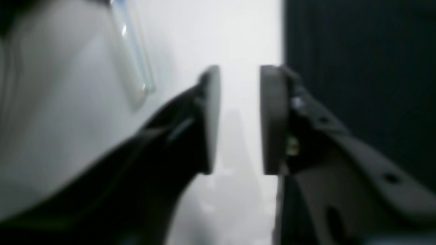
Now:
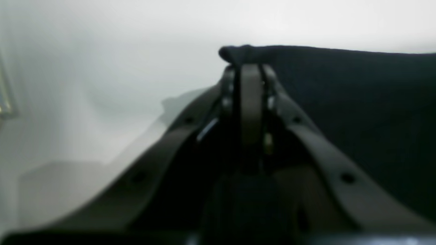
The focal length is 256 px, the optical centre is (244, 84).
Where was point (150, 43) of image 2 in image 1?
[251, 35]
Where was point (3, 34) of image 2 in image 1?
[147, 32]
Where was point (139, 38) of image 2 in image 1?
[242, 31]
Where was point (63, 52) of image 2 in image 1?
[185, 45]
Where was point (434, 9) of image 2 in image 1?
out of view
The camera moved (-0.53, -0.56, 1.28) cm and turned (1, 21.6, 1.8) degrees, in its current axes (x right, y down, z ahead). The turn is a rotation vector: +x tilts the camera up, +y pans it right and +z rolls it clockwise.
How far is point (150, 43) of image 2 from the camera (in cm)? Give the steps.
Same point in image 1: (251, 35)
Lens distortion: small
With the camera's turn undone = (251, 35) rotated by (-1, -21.6, -1.8) degrees = (149, 38)
Shift in y = 38 - 43 = -5 px, too small to triangulate
Depth ≈ 19.3 cm
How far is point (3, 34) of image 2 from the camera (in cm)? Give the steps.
Same point in image 1: (147, 32)
Lens distortion: small
With the camera's turn undone = (147, 32) rotated by (-1, -21.6, -1.8) degrees = (9, 29)
Shift in x = 9 - 3 = 6 px, too small to triangulate
Depth ≈ 18.4 cm
